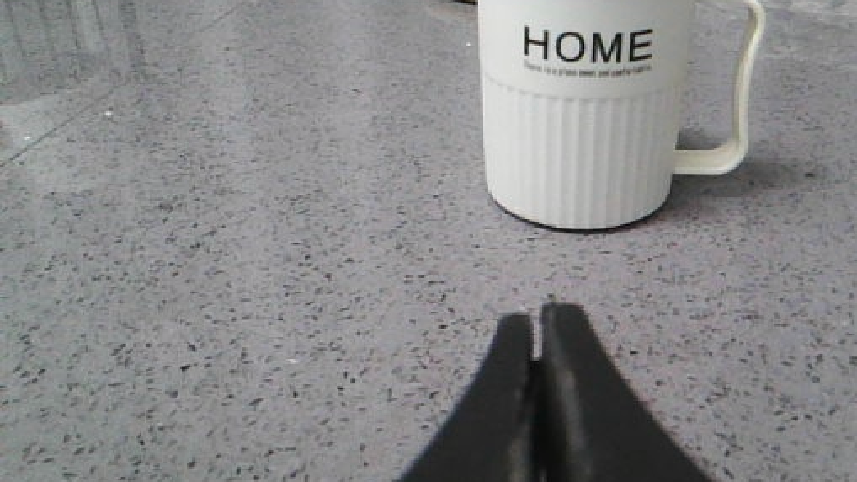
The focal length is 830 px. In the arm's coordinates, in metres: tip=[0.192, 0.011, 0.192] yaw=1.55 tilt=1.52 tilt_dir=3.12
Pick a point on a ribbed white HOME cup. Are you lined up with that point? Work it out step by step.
Ribbed white HOME cup: at (585, 81)
Going straight down, the gripper lands: below the image
Error right in the image ≈ 0.013 m
Error up in the image ≈ 0.176 m
Image right, in the arm's axes = (cos(yaw), sin(yaw)) = (cos(1.55), sin(1.55)) = (0.021, 1.000)
Image up, in the arm's axes = (-sin(yaw), cos(yaw)) = (-1.000, 0.021)
Move = error right × image right + error up × image up = 0.013 × (0.021, 1.000) + 0.176 × (-1.000, 0.021) = (-0.176, 0.017) m
New position = tip + move = (0.192, 0.011) + (-0.176, 0.017) = (0.016, 0.028) m
Distance to move = √((-0.176)² + 0.017²) = 0.177 m
Lined up (within 0.02 m)? 0.177 ≥ 0.02, so no
